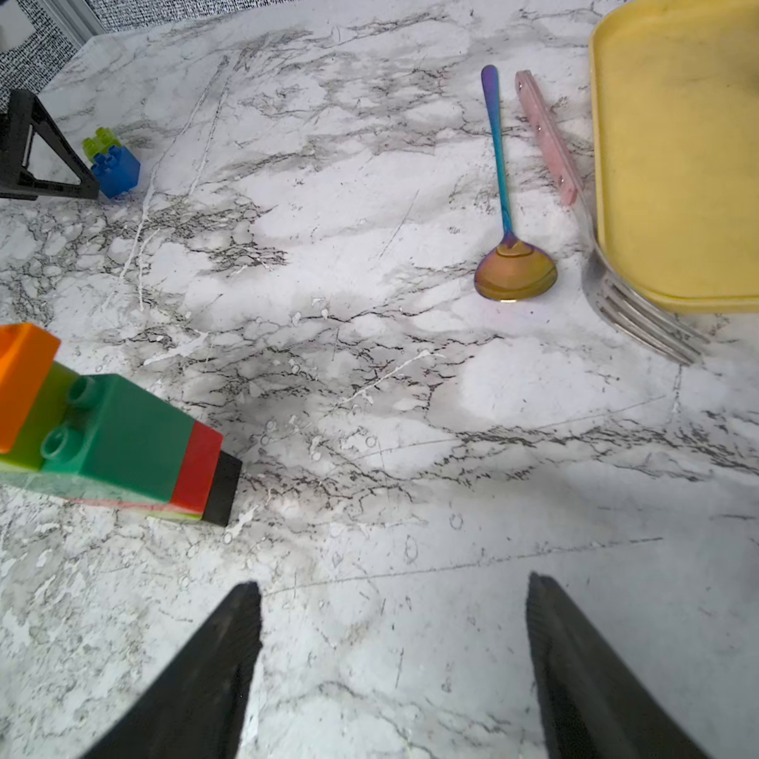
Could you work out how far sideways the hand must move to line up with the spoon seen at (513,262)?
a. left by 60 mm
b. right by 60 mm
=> b.
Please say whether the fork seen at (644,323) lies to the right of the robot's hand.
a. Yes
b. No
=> a.
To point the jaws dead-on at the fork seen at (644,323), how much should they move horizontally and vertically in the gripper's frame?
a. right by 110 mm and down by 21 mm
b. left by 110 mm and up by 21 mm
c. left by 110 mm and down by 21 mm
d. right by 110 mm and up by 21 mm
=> d.
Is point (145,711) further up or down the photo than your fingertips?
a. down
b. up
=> a.
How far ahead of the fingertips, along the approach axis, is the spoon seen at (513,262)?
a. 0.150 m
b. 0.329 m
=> a.
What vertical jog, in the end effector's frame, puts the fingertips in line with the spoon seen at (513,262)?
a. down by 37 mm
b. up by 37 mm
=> b.
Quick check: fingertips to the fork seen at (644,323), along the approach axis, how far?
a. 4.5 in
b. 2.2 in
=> a.
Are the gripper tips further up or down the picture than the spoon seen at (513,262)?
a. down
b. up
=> a.
